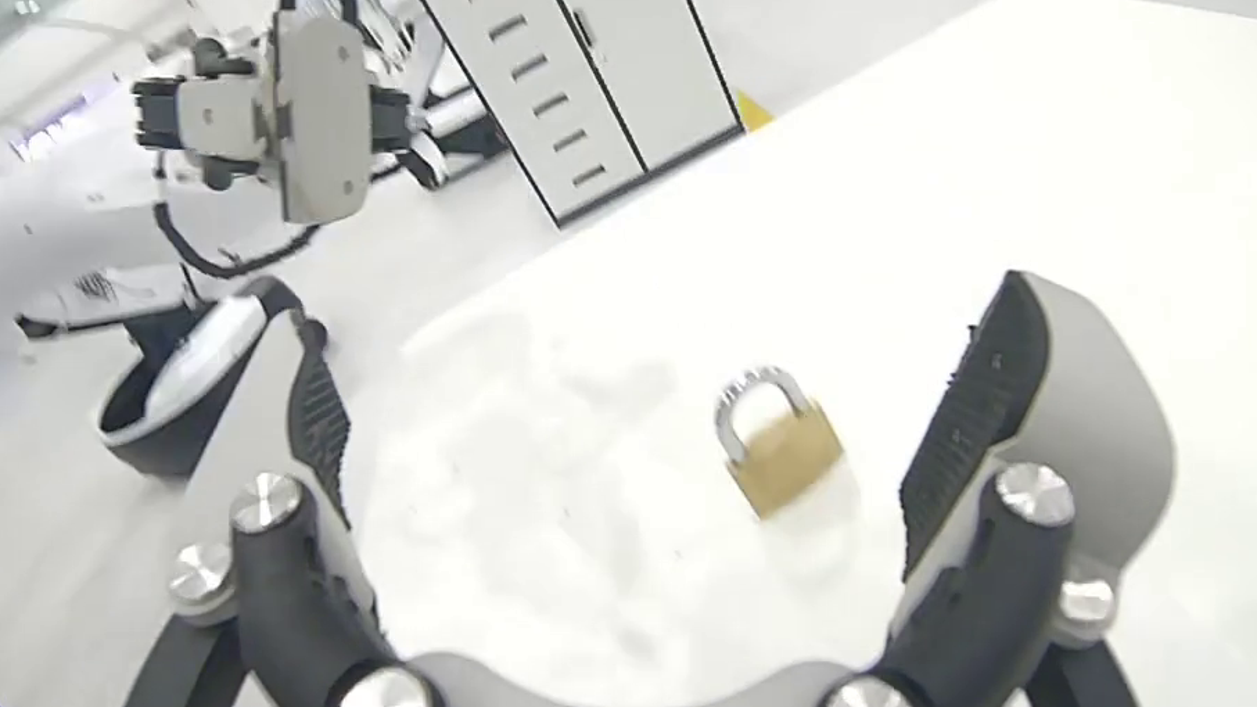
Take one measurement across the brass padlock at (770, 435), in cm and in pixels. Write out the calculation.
Actual span ≈ 4.2 cm
Edges: (727, 466), (817, 403)
Span in the image = √((817 − 727)² + (466 − 403)²) = 110 px
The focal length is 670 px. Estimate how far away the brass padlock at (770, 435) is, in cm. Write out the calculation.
Distance = focal length × actual span ÷ span in the image = 670 × 4.2 ÷ 110 = 25.6 cm
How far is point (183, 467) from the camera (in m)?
2.004
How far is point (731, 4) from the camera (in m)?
3.849
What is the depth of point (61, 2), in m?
4.881
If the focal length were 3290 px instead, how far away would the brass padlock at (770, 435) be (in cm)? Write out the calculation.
Distance = focal length × actual span ÷ span in the image = 3290 × 4.2 ÷ 110 = 125.6 cm
